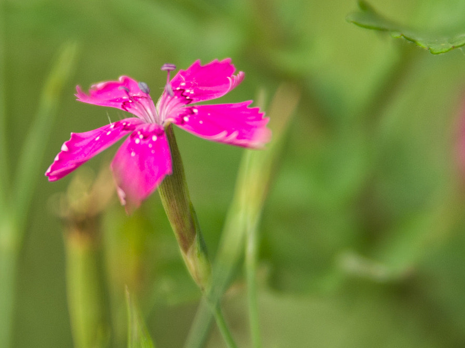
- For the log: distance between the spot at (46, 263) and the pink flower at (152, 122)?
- about 10.3 centimetres
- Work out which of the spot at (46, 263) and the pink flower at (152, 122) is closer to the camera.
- the pink flower at (152, 122)
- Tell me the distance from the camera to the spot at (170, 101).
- about 10.4 centimetres
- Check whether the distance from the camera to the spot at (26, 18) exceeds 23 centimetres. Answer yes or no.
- no
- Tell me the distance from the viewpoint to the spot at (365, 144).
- about 13.9 centimetres
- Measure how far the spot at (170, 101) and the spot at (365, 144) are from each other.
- about 3.9 centimetres
